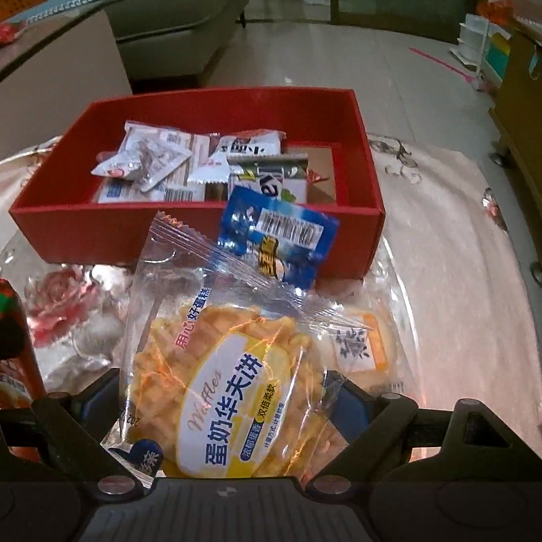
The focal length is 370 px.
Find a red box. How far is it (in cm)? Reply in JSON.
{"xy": [71, 229], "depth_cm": 25.6}
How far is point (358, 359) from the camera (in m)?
0.182
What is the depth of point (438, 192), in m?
0.296
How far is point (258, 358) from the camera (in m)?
0.116
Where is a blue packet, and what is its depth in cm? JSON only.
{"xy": [282, 238], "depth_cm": 21.4}
